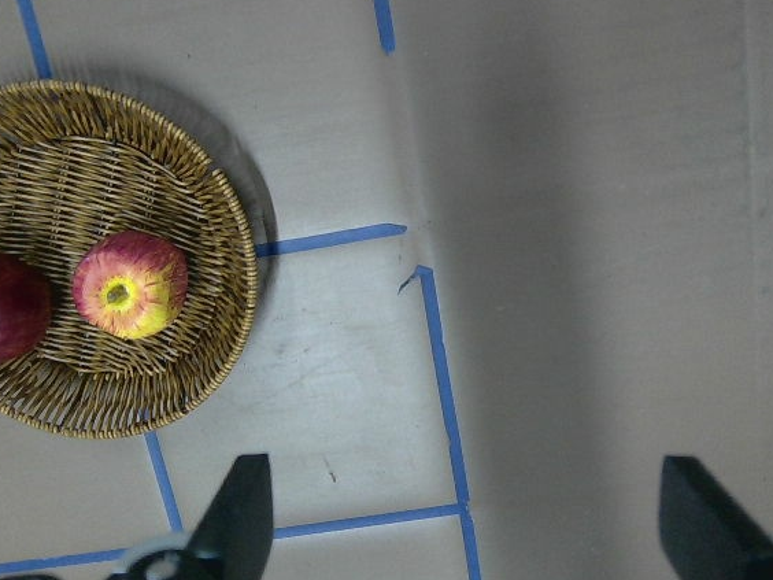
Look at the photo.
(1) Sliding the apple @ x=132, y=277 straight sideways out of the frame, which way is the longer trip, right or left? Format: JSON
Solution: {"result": "right"}
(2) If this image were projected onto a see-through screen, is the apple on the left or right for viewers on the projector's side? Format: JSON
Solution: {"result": "left"}
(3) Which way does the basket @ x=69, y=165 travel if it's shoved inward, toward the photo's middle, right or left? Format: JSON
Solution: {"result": "right"}
